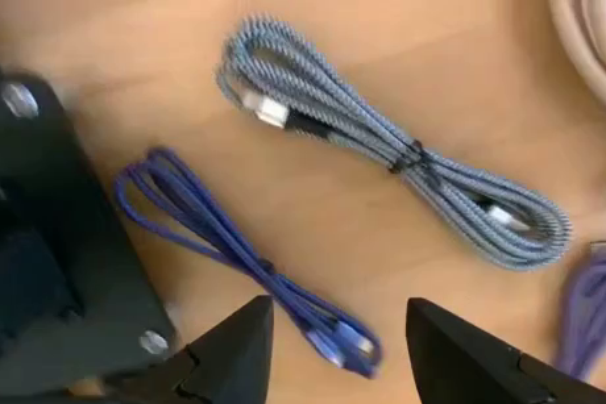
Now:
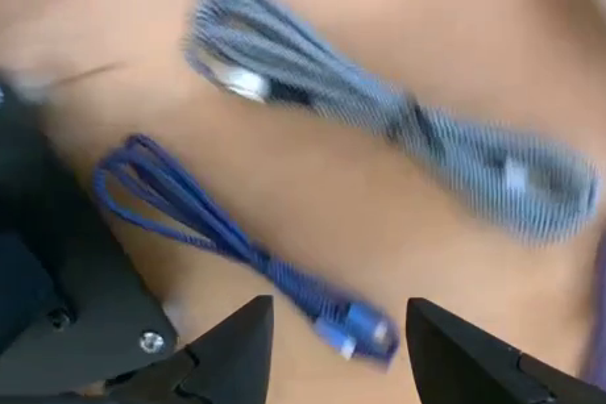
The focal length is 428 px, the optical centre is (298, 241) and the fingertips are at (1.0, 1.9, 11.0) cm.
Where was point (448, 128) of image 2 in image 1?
[447, 170]
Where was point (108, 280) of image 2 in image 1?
[117, 280]
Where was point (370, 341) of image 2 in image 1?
[358, 354]
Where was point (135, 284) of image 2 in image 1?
[141, 285]
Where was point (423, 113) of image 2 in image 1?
[425, 154]
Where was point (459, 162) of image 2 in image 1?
[452, 199]
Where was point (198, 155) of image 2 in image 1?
[214, 171]
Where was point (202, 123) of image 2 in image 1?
[219, 139]
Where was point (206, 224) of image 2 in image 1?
[216, 235]
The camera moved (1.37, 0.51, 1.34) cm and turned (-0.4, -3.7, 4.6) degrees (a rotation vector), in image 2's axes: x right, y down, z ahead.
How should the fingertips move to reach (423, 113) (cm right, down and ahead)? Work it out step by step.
In image 1: (425, 154)
Lens distortion: small
Without the rotation = (425, 154) rotated by (0.4, 3.7, -4.6) degrees = (448, 138)
Parallax in x = 448 - 423 = 25 px
Pixels from centre = 448 - 298 = 150 px
Depth = (focal length * move right - pixels from centre * move ahead) / parallax = (428 * 1.37 - 150 * 1.34) / 25 = (586.36 - 201) / 25 = 385.36 / 25 = 15.4 cm
Right of the camera = (x - centre x) * depth / focal length = (423 - 298) * 15.4 / 428 = 4.5 cm
Down from the camera = (y - centre y) * depth / focal length = (113 - 241) * 15.4 / 428 = -4.6 cm
From the fingertips = (right, down, depth) - fingertips = (4.5, -4.6, 15.4) - (1.0, 1.9, 11.0) = (3.5, -6.5, 4.4) cm
Would the fingertips close on that exact spot? no
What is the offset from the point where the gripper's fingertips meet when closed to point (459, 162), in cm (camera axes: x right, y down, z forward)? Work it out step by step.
In image 1: (452, 199)
Lens distortion: small
Without the rotation = (452, 199) rotated by (0.4, 3.7, -4.6) degrees = (480, 181)
Parallax in x = 480 - 459 = 21 px
Pixels from centre = 480 - 298 = 182 px
Depth = (focal length * move right - pixels from centre * move ahead) / parallax = (428 * 1.37 - 182 * 1.34) / 21 = (586.36 - 243.88) / 21 = 342.48 / 21 = 16.3 cm
Right of the camera = (x - centre x) * depth / focal length = (459 - 298) * 16.3 / 428 = 6.1 cm
Down from the camera = (y - centre y) * depth / focal length = (162 - 241) * 16.3 / 428 = -3.0 cm
From the fingertips = (right, down, depth) - fingertips = (6.1, -3.0, 16.3) - (1.0, 1.9, 11.0) = (5.1, -4.9, 5.3) cm
Would the fingertips close on that exact spot? no
